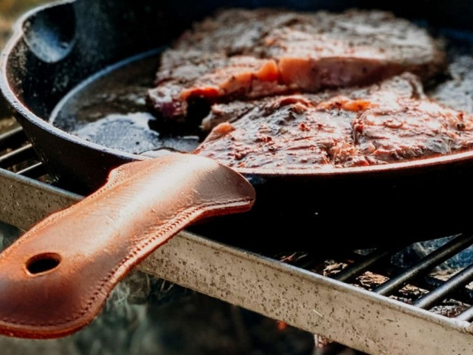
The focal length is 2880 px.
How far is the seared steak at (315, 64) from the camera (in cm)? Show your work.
Edges: (147, 94), (441, 45)
Actual size ≈ 14.6 cm
Size in pixels = √((441 - 147)² + (94 - 45)²) = 298 px
Distance = focal length × actual size / size in pixels = 2880 × 14.6 / 298 = 141.1 cm
